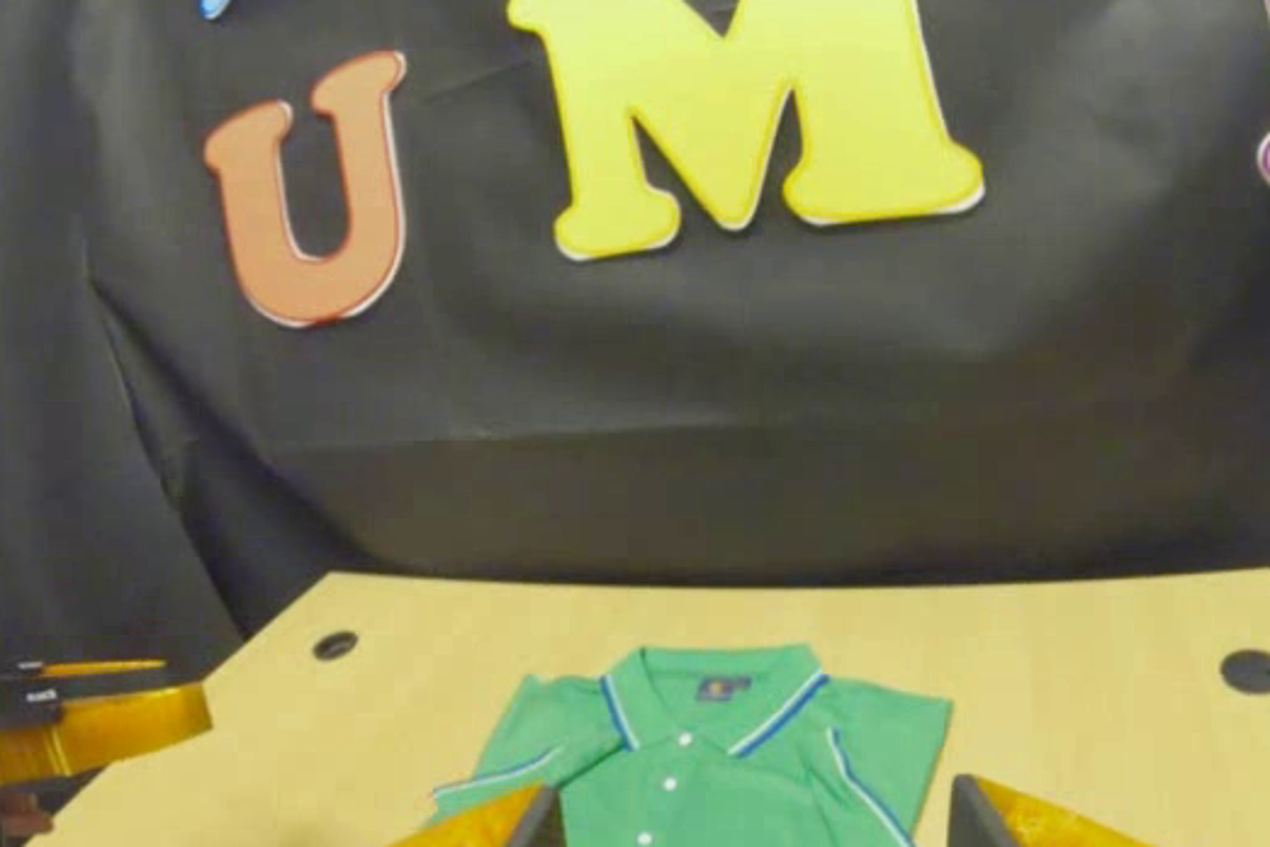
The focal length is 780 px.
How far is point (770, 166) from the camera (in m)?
0.562
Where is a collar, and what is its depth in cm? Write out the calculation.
Pixel: (653, 719)
Opposite edges: (609, 704), (809, 701)
Size in the image = √((809 - 609)² + (704 - 701)²) = 200 px
Actual size ≈ 15.6 cm
Distance = focal length · actual size / size in the image = 780 · 15.6 / 200 = 60.8 cm
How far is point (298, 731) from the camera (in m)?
0.596
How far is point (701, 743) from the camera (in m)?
0.535
